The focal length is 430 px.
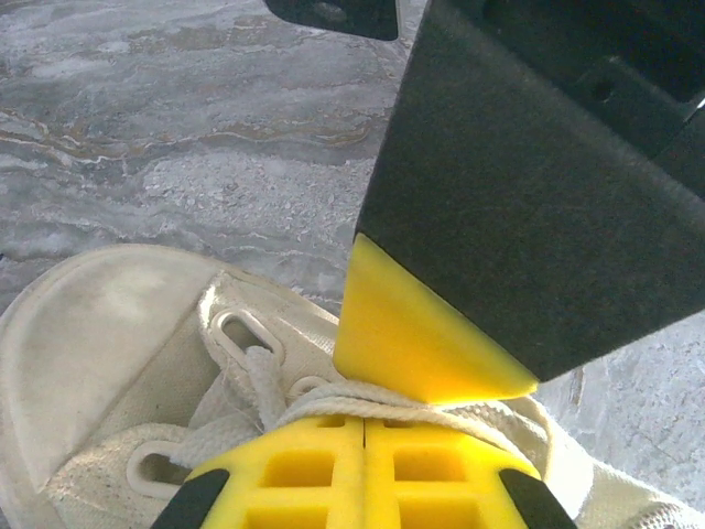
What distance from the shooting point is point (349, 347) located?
0.080m

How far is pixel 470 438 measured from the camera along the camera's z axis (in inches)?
2.87

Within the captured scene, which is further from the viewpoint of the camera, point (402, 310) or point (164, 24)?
point (164, 24)

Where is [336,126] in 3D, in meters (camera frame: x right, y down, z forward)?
(-0.013, -0.082, 0.256)

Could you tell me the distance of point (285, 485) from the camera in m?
0.069

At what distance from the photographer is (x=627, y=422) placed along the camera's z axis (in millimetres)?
183

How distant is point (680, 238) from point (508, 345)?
2.8 centimetres

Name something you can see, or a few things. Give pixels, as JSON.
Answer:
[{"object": "white lace", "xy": [386, 399]}]

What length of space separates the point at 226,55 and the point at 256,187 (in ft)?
0.381

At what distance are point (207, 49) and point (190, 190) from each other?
122 mm

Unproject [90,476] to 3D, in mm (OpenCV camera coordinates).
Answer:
(-62, 49, 99)

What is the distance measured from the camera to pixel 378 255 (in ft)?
0.213

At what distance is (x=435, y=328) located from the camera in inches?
2.60

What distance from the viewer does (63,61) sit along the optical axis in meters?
0.245

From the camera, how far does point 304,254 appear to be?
201 millimetres

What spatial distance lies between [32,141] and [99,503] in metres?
0.189

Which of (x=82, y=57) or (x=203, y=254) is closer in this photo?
(x=203, y=254)

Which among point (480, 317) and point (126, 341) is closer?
point (480, 317)
